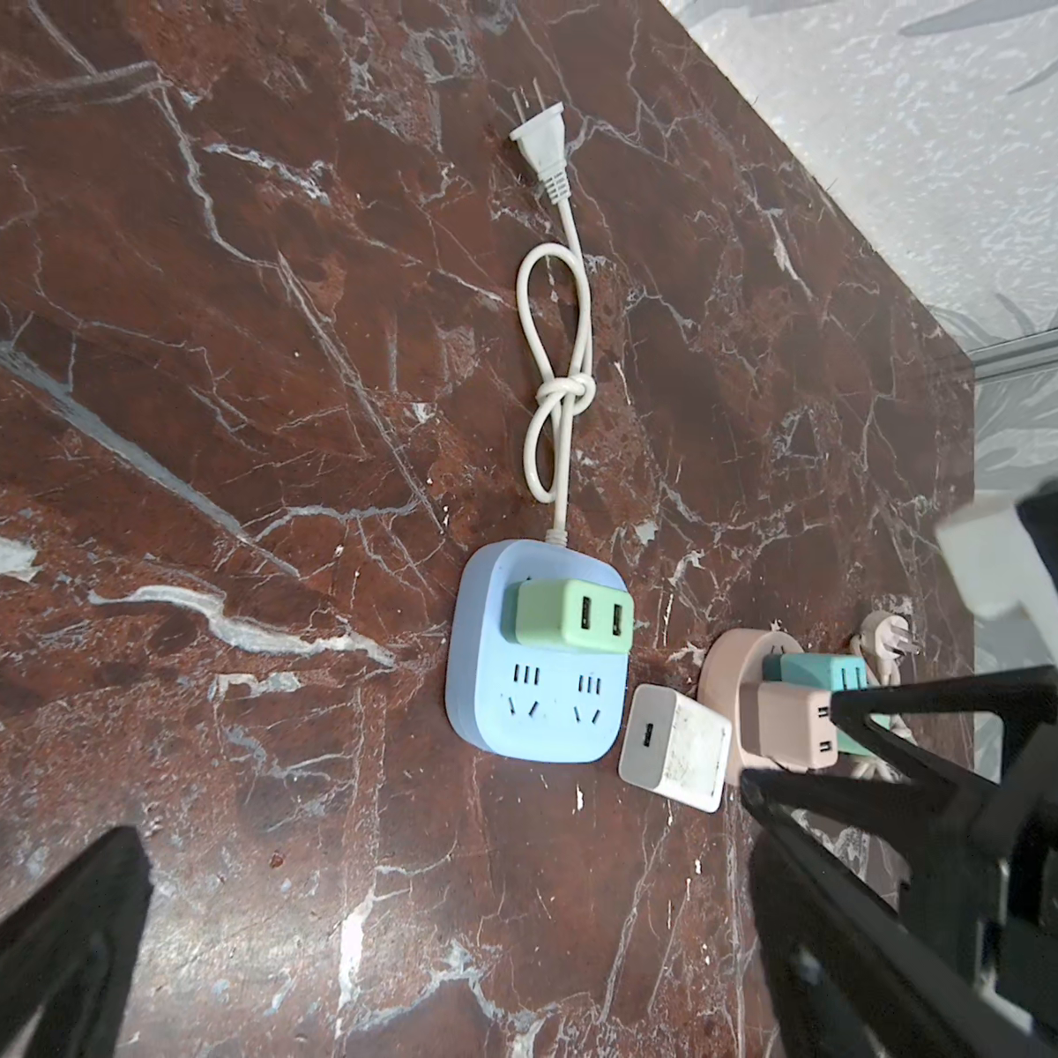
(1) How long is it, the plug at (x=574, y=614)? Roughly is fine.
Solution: 50 millimetres
